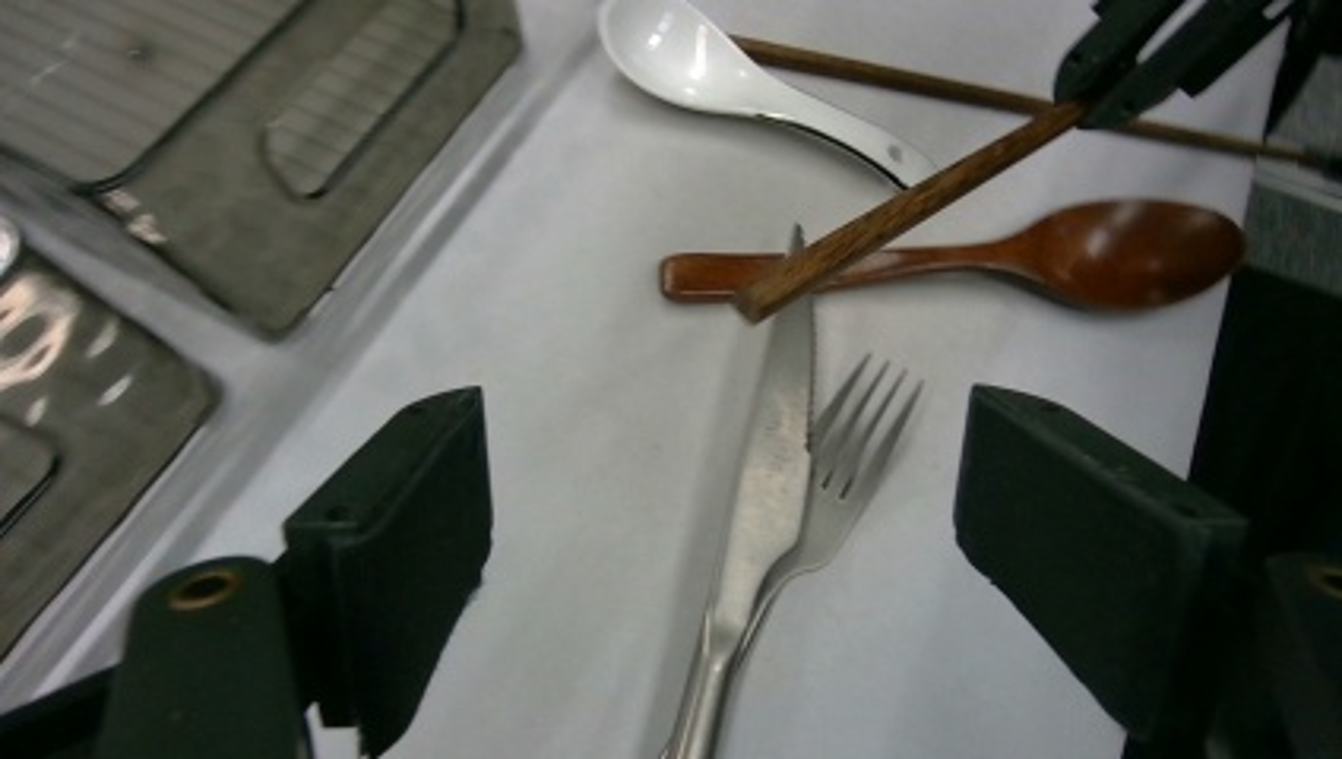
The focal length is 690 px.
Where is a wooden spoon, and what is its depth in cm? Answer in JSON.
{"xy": [1122, 254], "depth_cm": 21.5}
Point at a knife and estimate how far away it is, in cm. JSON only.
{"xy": [777, 472], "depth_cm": 18.8}
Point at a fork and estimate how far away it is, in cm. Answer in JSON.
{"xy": [849, 460], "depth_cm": 20.3}
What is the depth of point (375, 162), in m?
0.215
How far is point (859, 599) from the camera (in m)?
0.188
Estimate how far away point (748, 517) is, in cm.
18.3
